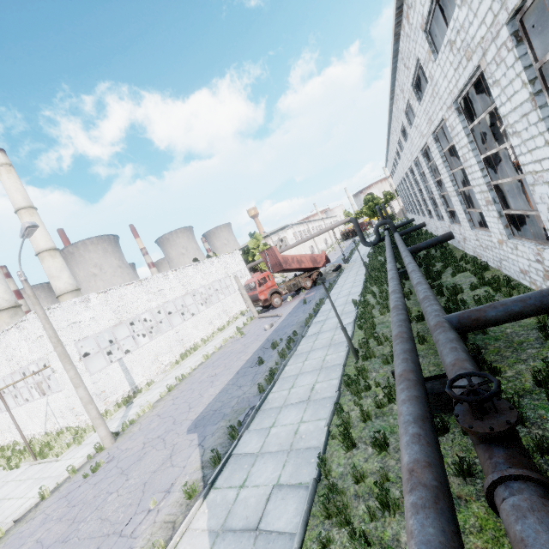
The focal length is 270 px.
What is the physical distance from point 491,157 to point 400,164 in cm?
2259

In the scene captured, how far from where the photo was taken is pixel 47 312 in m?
17.4

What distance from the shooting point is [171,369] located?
872 inches

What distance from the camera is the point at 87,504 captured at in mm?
8969

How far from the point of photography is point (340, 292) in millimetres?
21781

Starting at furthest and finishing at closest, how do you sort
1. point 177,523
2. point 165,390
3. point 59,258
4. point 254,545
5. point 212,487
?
point 59,258 > point 165,390 > point 212,487 > point 177,523 > point 254,545

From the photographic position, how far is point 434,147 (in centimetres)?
1398

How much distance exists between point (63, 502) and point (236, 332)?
14.9m

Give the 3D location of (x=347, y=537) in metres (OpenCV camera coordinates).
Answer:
(1.22, 4.37, 4.57)

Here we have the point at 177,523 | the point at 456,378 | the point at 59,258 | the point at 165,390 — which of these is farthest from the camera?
the point at 59,258

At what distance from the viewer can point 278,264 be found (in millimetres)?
28750

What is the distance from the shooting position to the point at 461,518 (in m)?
4.12

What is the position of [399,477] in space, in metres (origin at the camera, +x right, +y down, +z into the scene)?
(2.34, 3.81, 5.16)

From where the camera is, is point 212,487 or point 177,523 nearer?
point 177,523

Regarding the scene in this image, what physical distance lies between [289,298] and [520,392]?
74.3 ft

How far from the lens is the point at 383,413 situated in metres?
6.91

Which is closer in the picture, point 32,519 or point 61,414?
point 32,519

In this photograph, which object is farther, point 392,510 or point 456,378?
point 392,510

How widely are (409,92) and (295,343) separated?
14.4 m

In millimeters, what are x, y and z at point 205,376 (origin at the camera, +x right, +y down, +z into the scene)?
(-4163, 6128, 16547)

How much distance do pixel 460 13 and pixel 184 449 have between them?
14.9 meters

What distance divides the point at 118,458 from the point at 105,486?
1724 mm

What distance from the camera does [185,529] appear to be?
6207mm
